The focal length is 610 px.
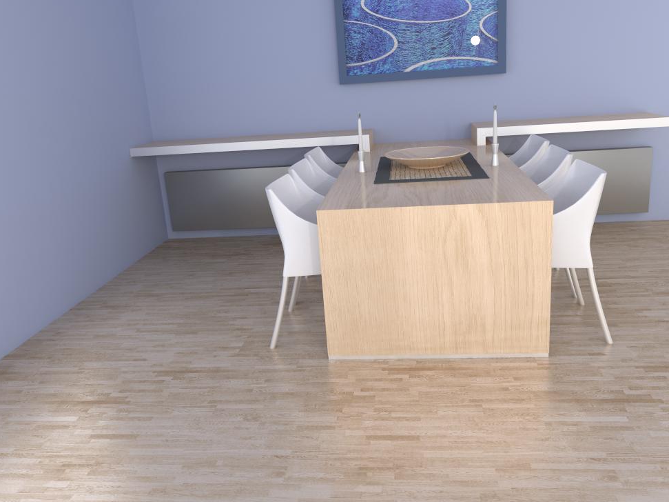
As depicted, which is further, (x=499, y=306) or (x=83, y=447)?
(x=499, y=306)

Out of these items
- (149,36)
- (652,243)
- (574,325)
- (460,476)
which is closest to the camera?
(460,476)

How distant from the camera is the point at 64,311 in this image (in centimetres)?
373

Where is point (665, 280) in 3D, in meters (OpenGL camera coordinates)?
(1.92, -0.17, -3.54)

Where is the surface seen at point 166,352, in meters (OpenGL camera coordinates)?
(-0.85, -0.51, -3.09)

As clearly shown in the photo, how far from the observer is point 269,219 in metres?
5.08

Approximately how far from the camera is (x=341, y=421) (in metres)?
2.36

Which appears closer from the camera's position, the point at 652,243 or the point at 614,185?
the point at 652,243

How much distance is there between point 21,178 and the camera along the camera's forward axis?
11.0ft

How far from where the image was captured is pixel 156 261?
15.3 ft

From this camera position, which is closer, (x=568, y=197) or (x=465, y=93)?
(x=568, y=197)

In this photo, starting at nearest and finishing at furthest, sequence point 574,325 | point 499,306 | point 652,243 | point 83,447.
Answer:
1. point 83,447
2. point 499,306
3. point 574,325
4. point 652,243

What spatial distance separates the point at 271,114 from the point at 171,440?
10.4ft

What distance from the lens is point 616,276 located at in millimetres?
3650

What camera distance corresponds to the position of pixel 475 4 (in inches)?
175

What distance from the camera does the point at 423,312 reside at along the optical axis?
9.02ft

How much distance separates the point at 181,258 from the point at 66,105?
4.57ft

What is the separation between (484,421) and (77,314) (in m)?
2.55

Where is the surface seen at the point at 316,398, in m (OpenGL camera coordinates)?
(-0.07, -0.61, -2.54)

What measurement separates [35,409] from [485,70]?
3692 millimetres

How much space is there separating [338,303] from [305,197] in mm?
738

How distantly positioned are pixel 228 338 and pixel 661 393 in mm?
2009

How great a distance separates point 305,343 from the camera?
3.06 metres
